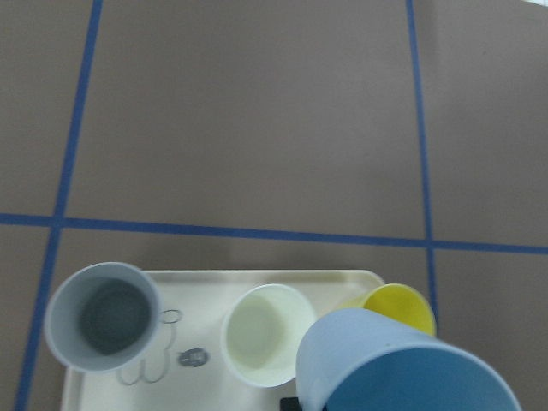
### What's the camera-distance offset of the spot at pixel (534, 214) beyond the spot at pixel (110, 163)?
12.6cm.

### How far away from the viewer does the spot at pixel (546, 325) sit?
48.4cm.

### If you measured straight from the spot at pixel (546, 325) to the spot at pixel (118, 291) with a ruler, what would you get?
49.5cm.

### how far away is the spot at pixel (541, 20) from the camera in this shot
62.8cm.

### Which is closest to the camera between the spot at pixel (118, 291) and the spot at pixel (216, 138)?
The spot at pixel (118, 291).

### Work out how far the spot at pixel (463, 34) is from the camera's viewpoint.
57.5cm.

